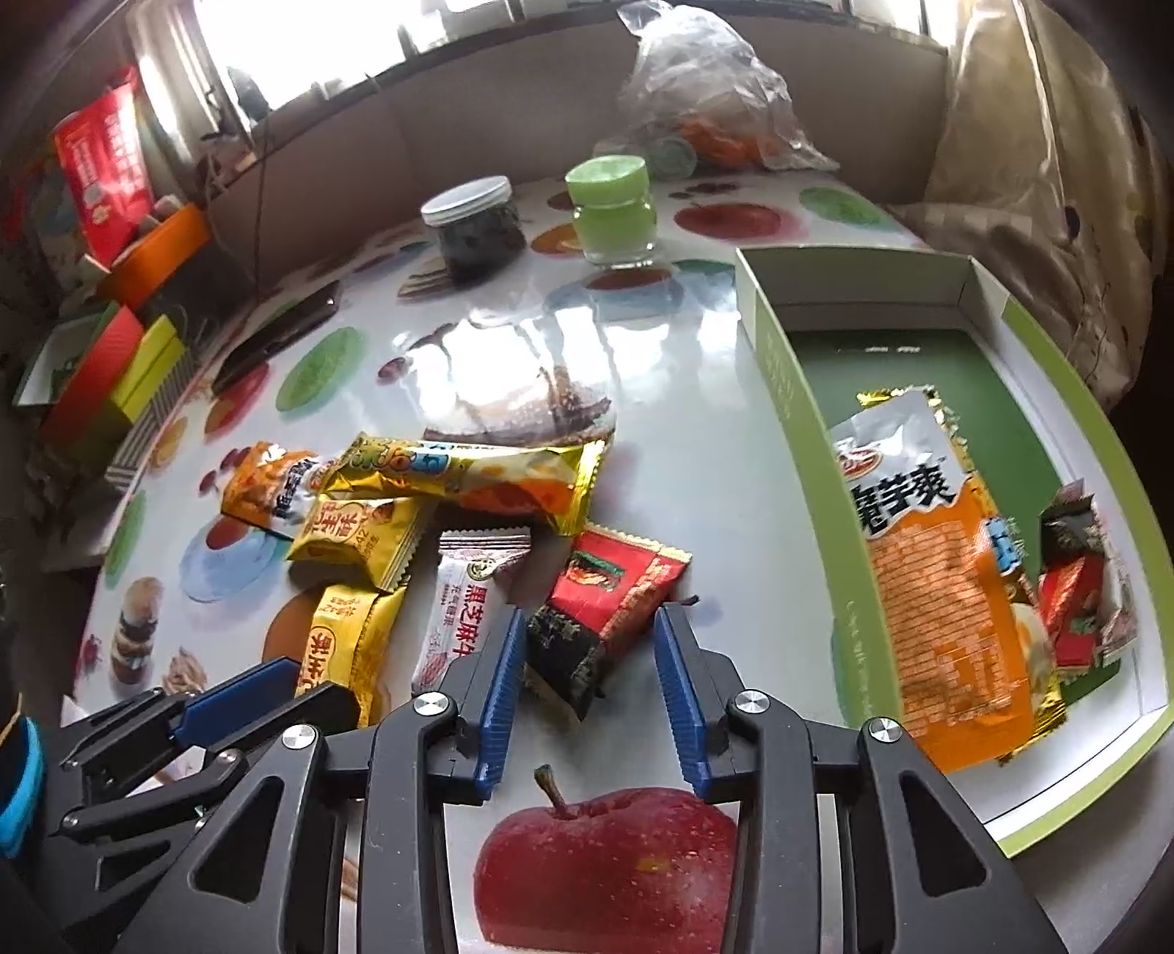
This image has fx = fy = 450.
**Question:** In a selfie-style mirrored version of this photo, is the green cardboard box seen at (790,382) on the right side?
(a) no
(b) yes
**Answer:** (a)

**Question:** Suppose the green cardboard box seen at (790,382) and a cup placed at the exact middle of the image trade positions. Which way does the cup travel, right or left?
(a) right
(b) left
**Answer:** (a)

